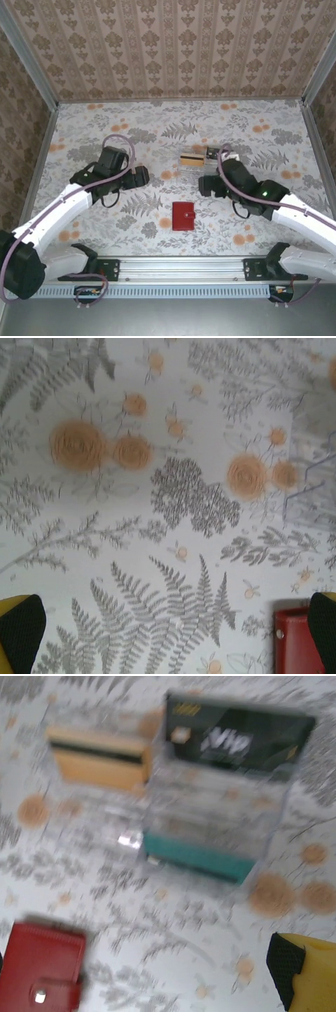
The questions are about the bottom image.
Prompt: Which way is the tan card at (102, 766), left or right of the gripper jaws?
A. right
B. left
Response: B.

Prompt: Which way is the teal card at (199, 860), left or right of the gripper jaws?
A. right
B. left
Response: A.

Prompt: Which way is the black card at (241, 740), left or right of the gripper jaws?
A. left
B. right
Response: B.

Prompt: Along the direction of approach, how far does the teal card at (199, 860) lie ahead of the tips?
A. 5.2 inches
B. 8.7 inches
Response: A.

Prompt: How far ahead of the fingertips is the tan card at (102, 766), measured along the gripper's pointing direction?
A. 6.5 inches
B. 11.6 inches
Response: A.

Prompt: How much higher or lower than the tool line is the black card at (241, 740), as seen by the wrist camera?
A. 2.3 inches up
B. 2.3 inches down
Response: A.

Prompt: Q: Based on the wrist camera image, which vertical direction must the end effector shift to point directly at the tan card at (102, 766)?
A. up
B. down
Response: A.

